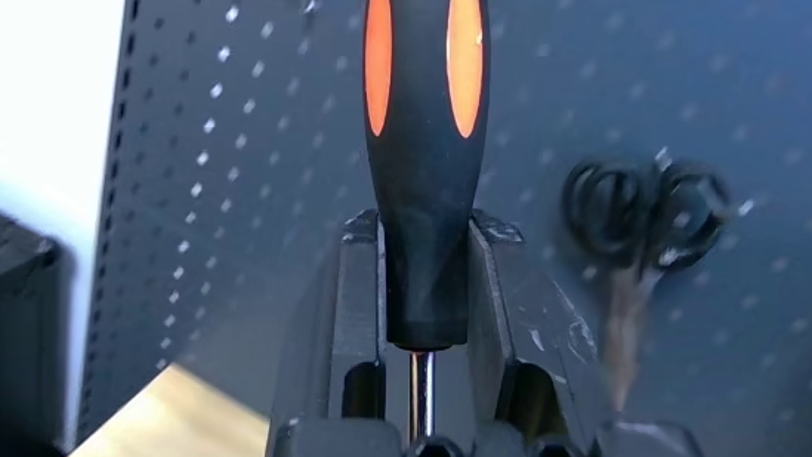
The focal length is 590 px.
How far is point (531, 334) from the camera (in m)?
0.086
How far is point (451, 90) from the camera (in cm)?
11.2
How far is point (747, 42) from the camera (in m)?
0.253
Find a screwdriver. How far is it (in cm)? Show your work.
Pixel: (428, 139)
Opposite edges: (371, 171), (478, 171)
Apparent size = 478 − 371 = 107 px
Real size ≈ 2.2 cm
Depth = focal length × real size / apparent size = 590 × 2.2 / 107 = 12.1 cm
